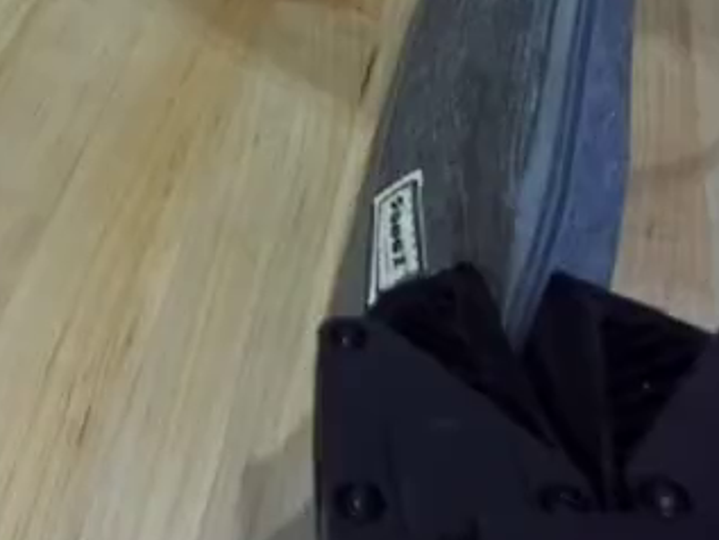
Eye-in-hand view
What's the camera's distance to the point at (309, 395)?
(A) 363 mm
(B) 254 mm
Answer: B
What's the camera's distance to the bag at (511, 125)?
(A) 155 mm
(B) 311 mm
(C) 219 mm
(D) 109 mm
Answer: C
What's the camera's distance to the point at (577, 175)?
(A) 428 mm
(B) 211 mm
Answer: B
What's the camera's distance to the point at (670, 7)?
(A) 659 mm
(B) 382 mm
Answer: B
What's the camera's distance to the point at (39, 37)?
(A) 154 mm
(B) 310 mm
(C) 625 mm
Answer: B
